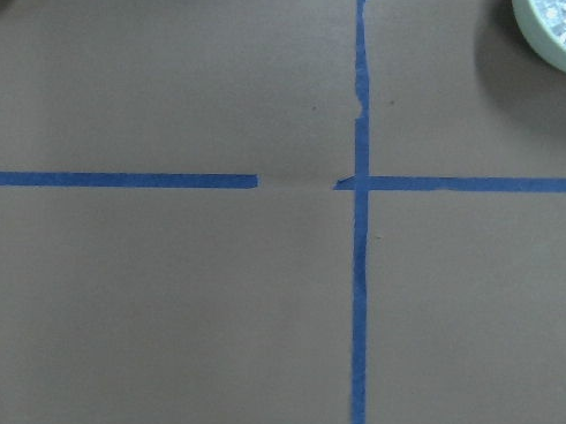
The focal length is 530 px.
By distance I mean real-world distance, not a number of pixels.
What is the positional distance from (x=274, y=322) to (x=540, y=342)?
18.3 centimetres

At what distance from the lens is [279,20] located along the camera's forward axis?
38.1cm

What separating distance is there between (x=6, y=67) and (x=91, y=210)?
117 millimetres

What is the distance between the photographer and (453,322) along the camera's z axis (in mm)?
366

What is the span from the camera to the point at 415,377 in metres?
0.36

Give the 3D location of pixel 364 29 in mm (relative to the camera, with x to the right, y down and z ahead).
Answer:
(58, -130, 383)

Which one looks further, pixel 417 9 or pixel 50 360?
pixel 417 9

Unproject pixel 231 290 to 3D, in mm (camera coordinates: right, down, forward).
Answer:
(-35, 54, 362)

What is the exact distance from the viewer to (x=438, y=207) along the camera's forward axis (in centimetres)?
37.3

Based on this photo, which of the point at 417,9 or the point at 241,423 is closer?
the point at 241,423

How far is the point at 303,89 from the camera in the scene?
0.38 meters

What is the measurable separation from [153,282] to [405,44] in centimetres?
24.3

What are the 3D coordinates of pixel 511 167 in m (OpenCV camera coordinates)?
(0.160, -0.031, 0.377)

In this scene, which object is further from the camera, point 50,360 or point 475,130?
point 475,130

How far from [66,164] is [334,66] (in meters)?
0.20

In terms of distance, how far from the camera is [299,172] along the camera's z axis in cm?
37.1

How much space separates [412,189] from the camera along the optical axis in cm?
37.3

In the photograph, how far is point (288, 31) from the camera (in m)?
0.38

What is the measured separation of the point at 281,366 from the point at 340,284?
69 mm

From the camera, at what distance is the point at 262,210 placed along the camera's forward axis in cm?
36.8
